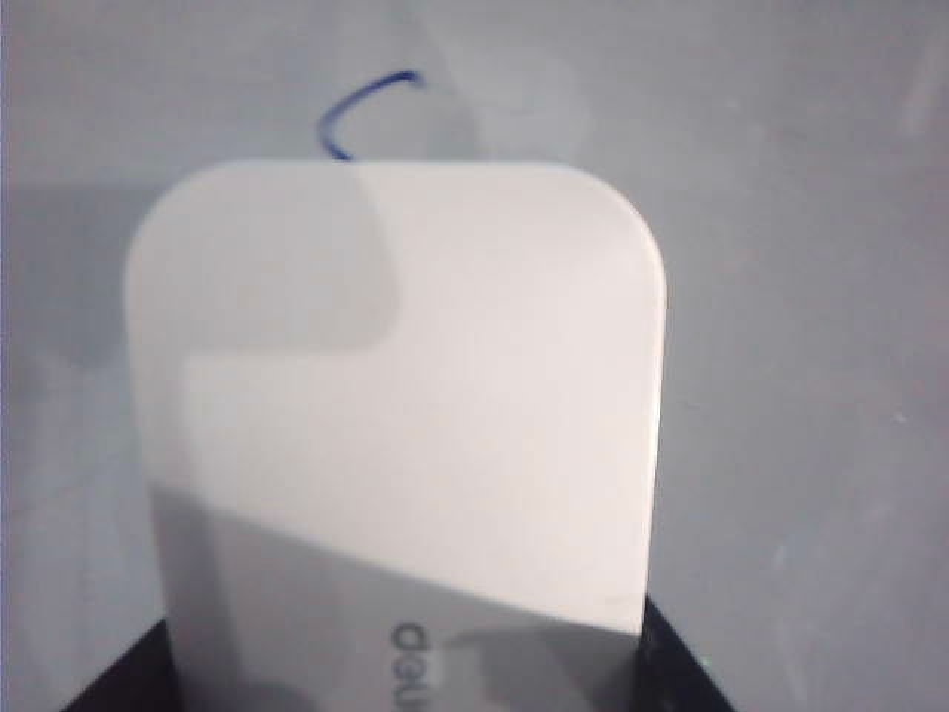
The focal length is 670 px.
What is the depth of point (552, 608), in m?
0.09
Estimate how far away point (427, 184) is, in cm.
8.1
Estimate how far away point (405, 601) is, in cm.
9.1
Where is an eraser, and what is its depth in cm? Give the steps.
Location: (402, 417)
Endpoints: (141, 436), (657, 436)
Apparent size = 657 - 141 = 516 px
True size ≈ 6.5 cm
Depth = focal length · true size / apparent size = 670 · 6.5 / 516 = 8.4 cm
